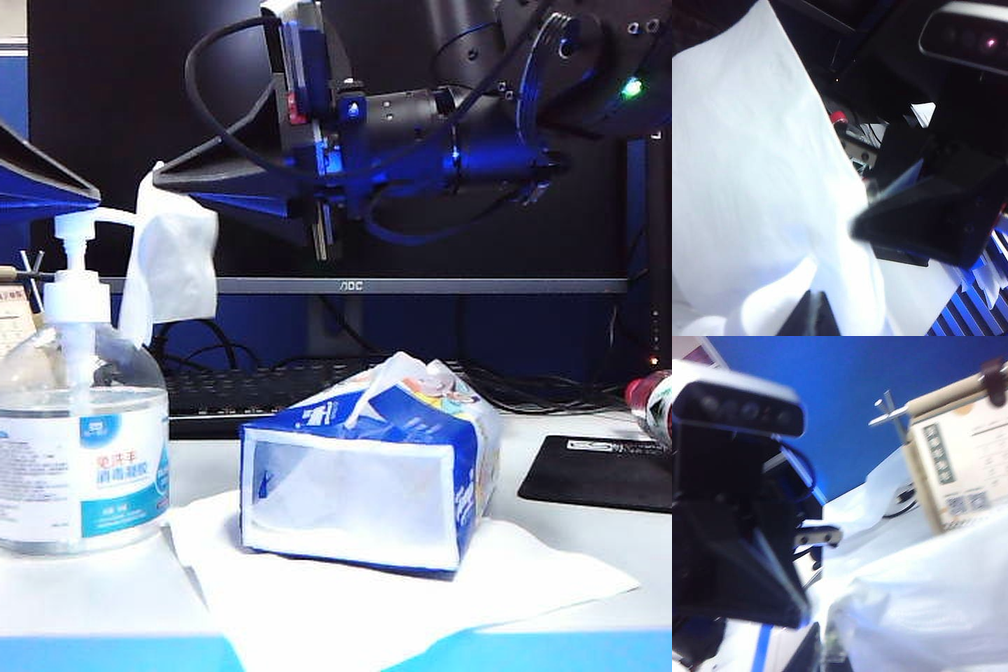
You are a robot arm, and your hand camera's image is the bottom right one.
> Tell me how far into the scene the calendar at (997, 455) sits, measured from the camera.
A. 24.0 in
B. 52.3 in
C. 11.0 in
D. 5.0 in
C. 11.0 in
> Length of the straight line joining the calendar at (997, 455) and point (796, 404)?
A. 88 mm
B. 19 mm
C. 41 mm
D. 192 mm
D. 192 mm
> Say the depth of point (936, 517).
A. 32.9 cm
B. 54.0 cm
A. 32.9 cm
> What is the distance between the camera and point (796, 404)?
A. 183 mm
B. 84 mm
A. 183 mm
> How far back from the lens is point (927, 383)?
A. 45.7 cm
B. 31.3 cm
A. 45.7 cm
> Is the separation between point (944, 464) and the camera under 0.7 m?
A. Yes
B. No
A. Yes
